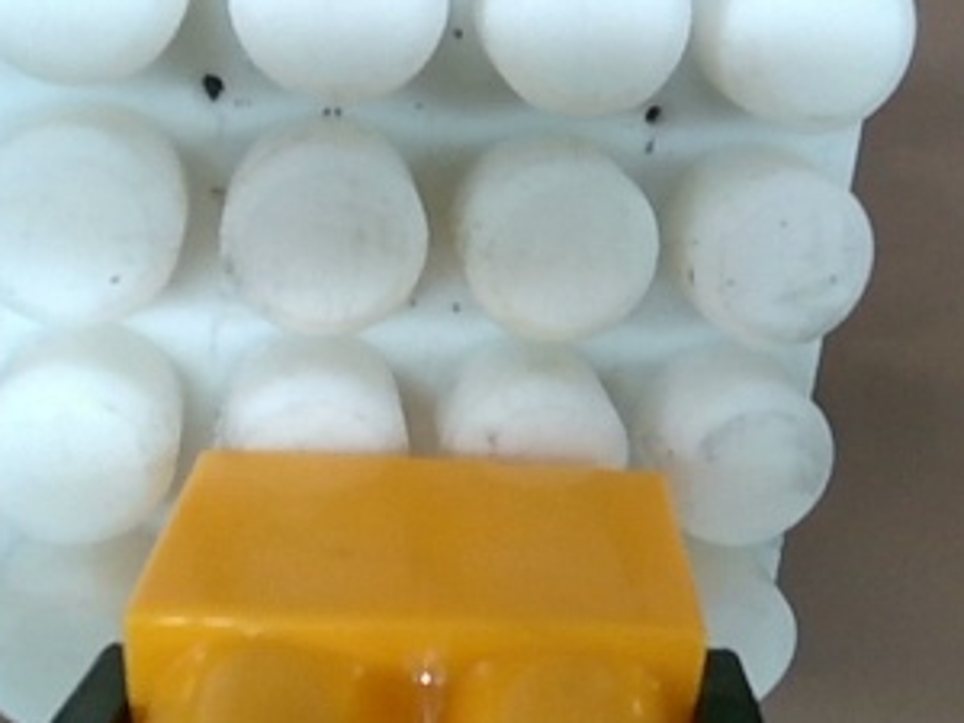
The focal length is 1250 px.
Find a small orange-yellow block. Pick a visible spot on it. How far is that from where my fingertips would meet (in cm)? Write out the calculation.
Where the fingertips would meet: pixel (420, 703), depth ≈ 16.4 cm
Small orange-yellow block: pixel (416, 686), depth ≈ 13.1 cm
Ahead = object depth − fingertip depth = 13.1 − 16.4 = -3.3 cm
Right of the fingertips ≈ 0.2 cm
Down from the fingertips ≈ -1.4 cm
Straight-line distance = √(ahead² + right² + down²) = √((-3.3)² + 0.2² + (-1.4)²) = 3.6 cm
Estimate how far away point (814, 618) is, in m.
0.22
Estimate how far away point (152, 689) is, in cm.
12.9
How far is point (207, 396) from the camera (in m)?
0.18
